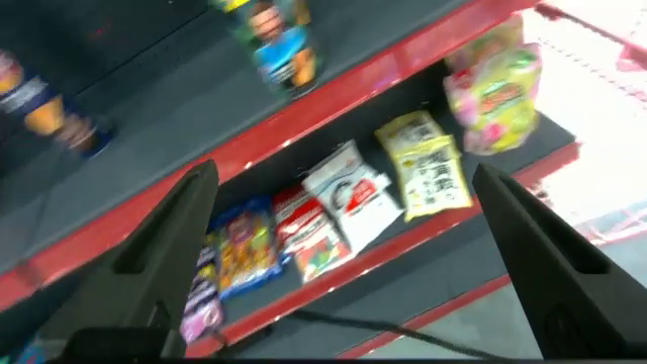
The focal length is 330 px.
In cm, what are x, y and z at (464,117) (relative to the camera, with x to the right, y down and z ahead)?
(28.4, -14.5, 66.9)

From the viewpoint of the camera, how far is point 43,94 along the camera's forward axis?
1.512ft

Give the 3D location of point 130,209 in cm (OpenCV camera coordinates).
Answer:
(-24.1, 2.5, 41.6)

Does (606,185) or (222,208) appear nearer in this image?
(222,208)

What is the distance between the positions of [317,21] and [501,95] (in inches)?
15.28

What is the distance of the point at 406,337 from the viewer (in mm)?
1021

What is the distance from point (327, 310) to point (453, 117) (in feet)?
2.285

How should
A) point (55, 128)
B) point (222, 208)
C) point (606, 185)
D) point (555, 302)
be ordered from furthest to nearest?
point (606, 185) → point (222, 208) → point (55, 128) → point (555, 302)

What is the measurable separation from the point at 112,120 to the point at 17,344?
35.53 inches

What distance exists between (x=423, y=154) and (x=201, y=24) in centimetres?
52.2

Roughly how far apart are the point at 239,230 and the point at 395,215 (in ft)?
1.274

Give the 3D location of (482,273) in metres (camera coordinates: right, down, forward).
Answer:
(0.463, 0.243, 0.970)

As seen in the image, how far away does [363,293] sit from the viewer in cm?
106.7

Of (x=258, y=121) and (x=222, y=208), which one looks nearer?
(x=258, y=121)

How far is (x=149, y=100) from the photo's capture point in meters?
0.579

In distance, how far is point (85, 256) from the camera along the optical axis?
43.8cm

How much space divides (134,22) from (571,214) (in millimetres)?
1270

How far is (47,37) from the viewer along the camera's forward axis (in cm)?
52.9

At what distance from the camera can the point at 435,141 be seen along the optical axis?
774 millimetres

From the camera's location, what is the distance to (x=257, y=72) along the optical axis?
466mm

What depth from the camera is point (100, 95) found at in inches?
23.89

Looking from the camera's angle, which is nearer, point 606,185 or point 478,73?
point 478,73

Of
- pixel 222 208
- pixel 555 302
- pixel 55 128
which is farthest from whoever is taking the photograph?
pixel 222 208
